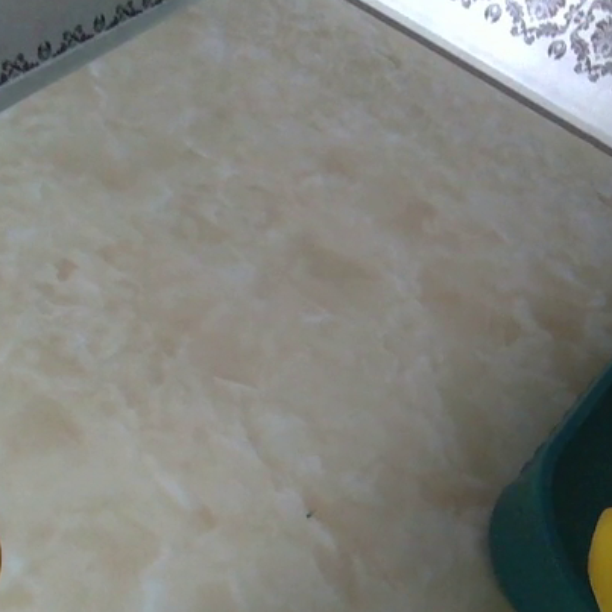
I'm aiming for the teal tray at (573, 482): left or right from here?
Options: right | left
right
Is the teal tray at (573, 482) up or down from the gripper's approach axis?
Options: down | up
down
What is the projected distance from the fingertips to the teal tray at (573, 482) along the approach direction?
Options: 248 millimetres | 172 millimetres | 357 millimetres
172 millimetres
